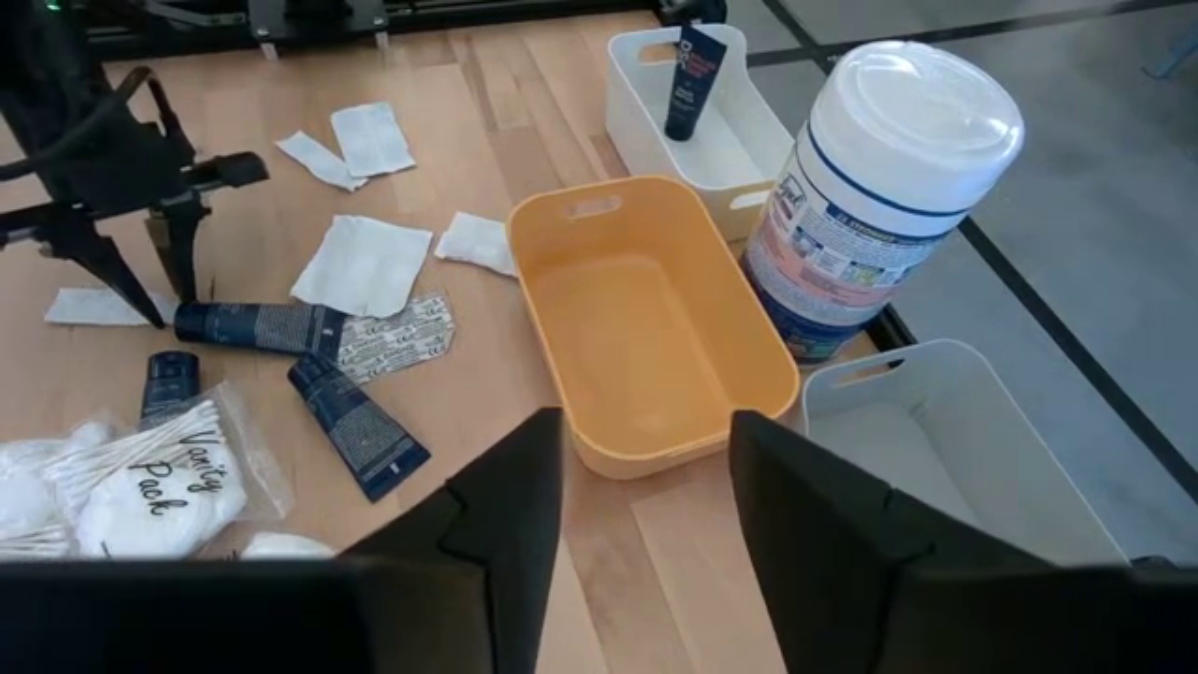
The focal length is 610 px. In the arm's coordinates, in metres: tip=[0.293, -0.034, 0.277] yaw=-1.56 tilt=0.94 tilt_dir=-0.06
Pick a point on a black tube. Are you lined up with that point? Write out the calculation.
Black tube: pixel (384, 455)
Where the gripper would land, going straight down: (566, 635)
Offset right in the picture ≈ -0.120 m
Offset up in the picture ≈ 0.101 m
Picture right, in the arm's axes = (cos(yaw), sin(yaw)) = (cos(-1.56), sin(-1.56)) = (0.011, -1.000)
Picture up, in the arm's axes = (-sin(yaw), cos(yaw)) = (1.000, 0.011)
Move = offset right × picture right + offset up × picture up = -0.120 × (0.011, -1.000) + 0.101 × (1.000, 0.011) = (0.100, 0.121) m
New position = tip + move = (0.293, -0.034) + (0.100, 0.121) = (0.393, 0.087) m
Length of the move = √(0.100² + 0.121²) = 0.157 m
Lined up (within 0.02 m)? 0.157 ≥ 0.02, so no
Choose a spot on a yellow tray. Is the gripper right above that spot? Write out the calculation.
Yellow tray: pixel (667, 356)
Where the gripper would land, going straight down: (566, 635)
Offset right in the picture ≈ 0.071 m
Offset up in the picture ≈ 0.190 m
Picture right, in the arm's axes = (cos(yaw), sin(yaw)) = (cos(-1.56), sin(-1.56)) = (0.011, -1.000)
Picture up, in the arm's axes = (-sin(yaw), cos(yaw)) = (1.000, 0.011)
Move = offset right × picture right + offset up × picture up = 0.071 × (0.011, -1.000) + 0.190 × (1.000, 0.011) = (0.191, -0.069) m
New position = tip + move = (0.293, -0.034) + (0.191, -0.069) = (0.484, -0.103) m
Length of the move = √(0.191² + (-0.069)²) = 0.203 m
Lined up (within 0.02 m)? 0.203 ≥ 0.02, so no
